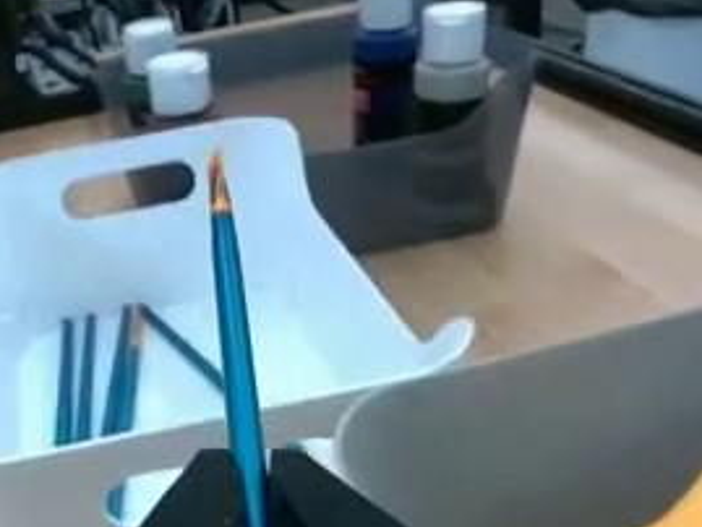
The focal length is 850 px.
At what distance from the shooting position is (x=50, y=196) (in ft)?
1.10

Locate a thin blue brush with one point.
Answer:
(236, 387)

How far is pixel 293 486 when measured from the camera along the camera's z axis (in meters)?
0.09

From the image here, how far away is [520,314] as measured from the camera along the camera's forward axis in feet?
1.23

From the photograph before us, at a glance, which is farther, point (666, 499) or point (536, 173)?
point (536, 173)

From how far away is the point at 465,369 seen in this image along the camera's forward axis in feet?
0.65

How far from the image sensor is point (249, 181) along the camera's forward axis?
1.180ft

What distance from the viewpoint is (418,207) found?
415mm

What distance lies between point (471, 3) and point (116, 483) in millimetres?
300

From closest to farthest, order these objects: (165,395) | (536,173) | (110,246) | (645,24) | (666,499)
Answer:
1. (666,499)
2. (165,395)
3. (110,246)
4. (536,173)
5. (645,24)

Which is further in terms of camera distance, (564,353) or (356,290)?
(356,290)

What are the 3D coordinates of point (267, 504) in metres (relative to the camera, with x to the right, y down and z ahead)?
(-0.009, 0.026, 0.090)

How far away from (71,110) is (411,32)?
0.954 ft

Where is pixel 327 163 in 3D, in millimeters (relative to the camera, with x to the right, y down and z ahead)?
(-12, -44, 386)

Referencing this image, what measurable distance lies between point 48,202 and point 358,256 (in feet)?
0.50

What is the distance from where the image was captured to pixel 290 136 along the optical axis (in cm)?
34.6

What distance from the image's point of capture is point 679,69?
78.44 inches
